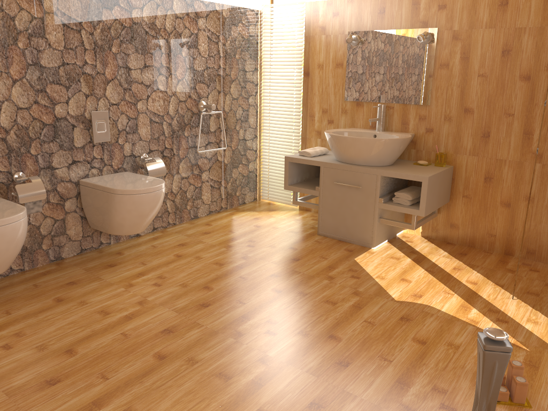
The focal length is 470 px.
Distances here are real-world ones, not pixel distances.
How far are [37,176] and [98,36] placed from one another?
96cm

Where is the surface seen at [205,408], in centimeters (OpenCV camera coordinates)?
(-25, 74, 174)

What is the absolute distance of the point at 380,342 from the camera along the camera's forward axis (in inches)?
86.1

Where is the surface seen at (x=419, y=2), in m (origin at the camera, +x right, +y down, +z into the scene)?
(1.01, -1.42, 3.31)

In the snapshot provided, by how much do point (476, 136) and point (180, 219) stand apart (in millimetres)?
2278

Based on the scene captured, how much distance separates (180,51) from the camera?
3.50m

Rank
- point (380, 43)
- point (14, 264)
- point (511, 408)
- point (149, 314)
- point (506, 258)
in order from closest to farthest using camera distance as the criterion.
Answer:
point (511, 408), point (149, 314), point (14, 264), point (506, 258), point (380, 43)

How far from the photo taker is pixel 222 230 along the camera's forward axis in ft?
12.2

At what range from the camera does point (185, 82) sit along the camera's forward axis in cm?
359

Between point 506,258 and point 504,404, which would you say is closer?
point 504,404

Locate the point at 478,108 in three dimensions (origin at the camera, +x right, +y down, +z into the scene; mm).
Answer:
(1383, -658, 3216)

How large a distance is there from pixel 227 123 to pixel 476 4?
2048 millimetres

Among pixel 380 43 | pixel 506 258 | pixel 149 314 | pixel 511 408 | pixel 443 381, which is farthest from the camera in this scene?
pixel 380 43

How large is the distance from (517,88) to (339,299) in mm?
1809

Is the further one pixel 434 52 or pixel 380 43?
pixel 380 43

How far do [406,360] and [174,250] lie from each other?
1795mm

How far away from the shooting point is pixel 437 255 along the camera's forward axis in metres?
3.26

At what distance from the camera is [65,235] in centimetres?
303

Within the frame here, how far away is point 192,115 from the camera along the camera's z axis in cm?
370

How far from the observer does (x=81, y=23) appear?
9.42ft

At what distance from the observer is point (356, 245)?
3.43m

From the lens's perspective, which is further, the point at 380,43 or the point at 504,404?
the point at 380,43

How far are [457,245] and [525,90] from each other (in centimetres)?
115
